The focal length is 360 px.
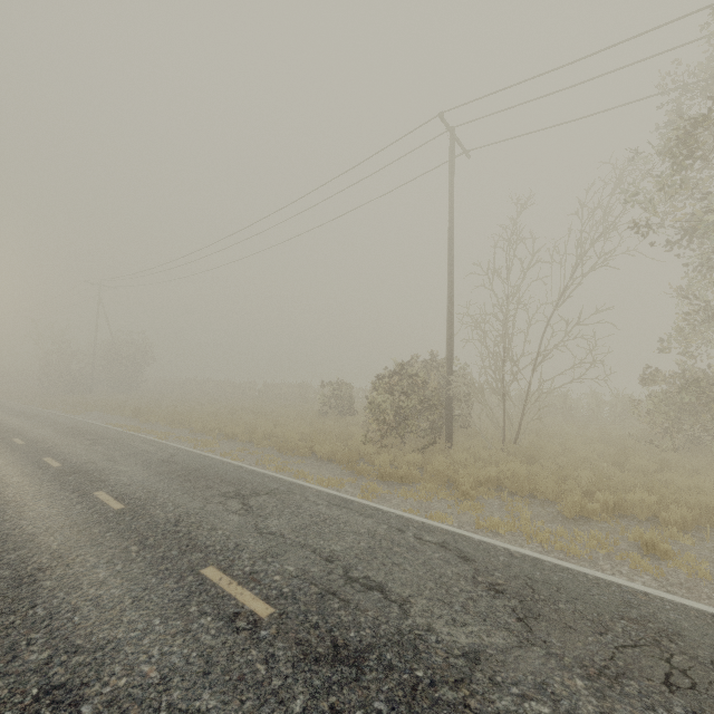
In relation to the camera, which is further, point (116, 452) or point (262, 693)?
point (116, 452)

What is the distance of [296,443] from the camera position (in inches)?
568

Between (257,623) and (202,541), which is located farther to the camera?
(202,541)

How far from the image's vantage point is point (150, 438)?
48.5 ft

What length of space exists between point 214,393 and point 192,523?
30362 mm

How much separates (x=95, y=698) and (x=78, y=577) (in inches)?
94.5

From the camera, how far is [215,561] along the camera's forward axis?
537 centimetres

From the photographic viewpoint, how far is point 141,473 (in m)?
9.77

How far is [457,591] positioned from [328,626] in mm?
1758

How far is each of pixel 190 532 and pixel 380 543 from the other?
11.0ft

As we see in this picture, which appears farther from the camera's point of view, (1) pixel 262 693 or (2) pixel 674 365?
(2) pixel 674 365

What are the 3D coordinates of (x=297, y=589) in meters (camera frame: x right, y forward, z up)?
(-0.78, 4.70, -3.06)

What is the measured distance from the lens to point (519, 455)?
11352 mm

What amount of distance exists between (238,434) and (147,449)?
11.9 feet

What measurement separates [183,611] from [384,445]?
892 cm

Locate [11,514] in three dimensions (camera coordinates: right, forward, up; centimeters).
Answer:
(-693, 717, -317)

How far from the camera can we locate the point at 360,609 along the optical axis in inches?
169

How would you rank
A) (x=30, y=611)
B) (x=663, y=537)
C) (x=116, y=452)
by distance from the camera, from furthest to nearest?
1. (x=116, y=452)
2. (x=663, y=537)
3. (x=30, y=611)

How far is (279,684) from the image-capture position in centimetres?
331

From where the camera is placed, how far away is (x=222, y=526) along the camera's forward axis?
6562mm

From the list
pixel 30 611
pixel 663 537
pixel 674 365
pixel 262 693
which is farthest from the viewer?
pixel 674 365

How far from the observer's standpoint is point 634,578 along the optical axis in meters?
5.28

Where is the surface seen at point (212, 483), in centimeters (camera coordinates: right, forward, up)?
(-364, 898, -319)
